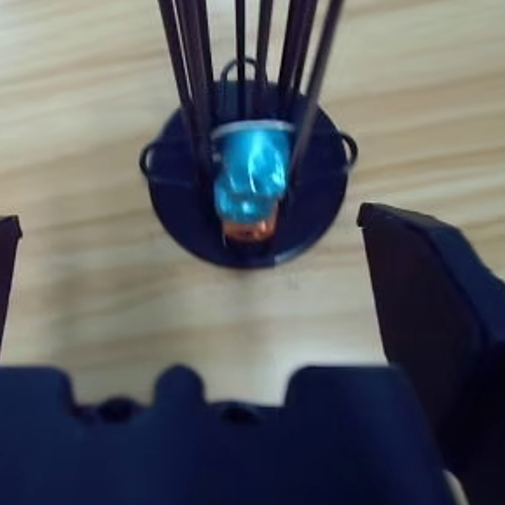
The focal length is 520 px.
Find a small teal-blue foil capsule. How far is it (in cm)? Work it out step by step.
Position in the image: (254, 149)
Edges: (219, 172), (287, 172)
Size in the image = 287 - 219 = 68 px
True size: about 2.8 cm
Depth = focal length * true size / size in the image = 520 * 2.8 / 68 = 21.4 cm
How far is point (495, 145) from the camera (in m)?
0.29
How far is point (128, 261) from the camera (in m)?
0.29
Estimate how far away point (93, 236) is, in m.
0.30
